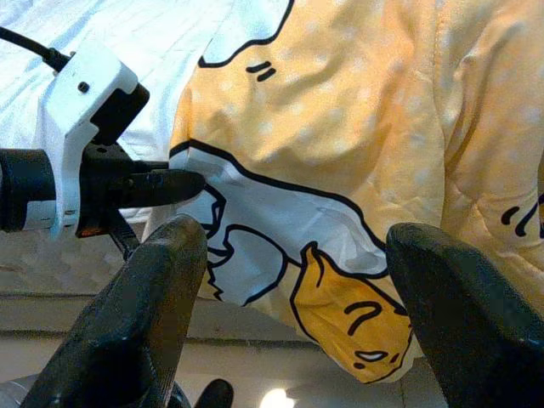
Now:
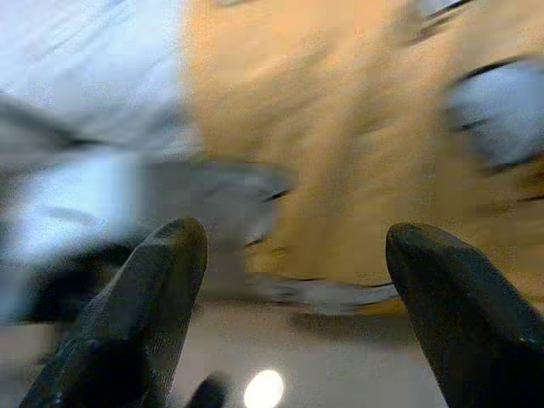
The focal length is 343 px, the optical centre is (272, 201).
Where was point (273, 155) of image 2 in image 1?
hidden
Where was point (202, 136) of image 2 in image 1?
hidden
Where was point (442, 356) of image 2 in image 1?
on the gripper
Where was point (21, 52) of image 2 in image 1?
out of view
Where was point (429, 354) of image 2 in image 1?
on the gripper
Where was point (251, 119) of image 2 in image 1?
hidden
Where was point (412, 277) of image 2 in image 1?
on the gripper
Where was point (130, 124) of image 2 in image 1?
hidden
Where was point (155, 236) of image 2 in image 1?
on the gripper
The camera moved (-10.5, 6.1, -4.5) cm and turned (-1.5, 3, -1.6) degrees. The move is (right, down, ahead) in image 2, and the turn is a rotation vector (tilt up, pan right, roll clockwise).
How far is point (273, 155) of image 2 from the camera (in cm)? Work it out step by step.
Match in image 1: hidden, so can't triangulate
Depth by eye: about 36.2 cm
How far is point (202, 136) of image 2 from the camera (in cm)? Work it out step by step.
Match in image 1: hidden, so can't triangulate
Depth by eye: about 37.2 cm
